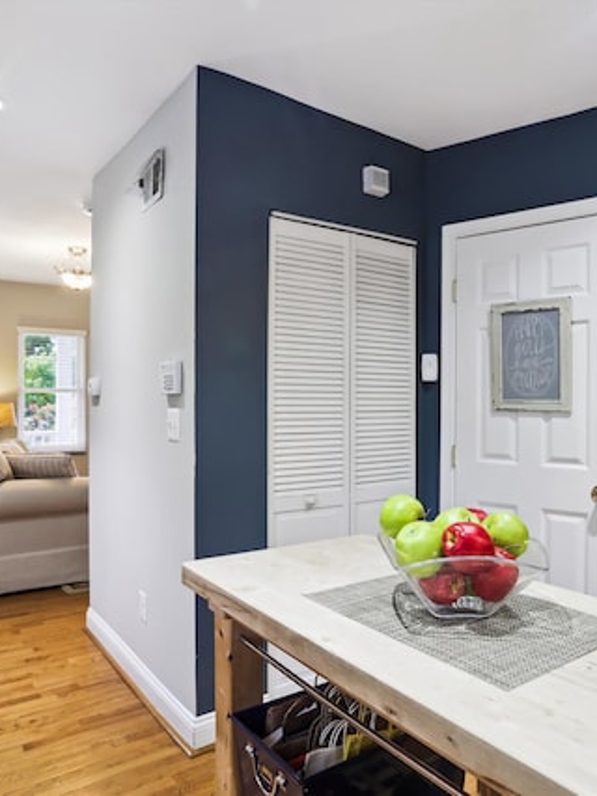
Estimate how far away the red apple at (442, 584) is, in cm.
108.3
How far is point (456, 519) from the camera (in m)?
1.15
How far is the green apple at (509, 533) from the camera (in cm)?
114.7
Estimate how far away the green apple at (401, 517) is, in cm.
124.5
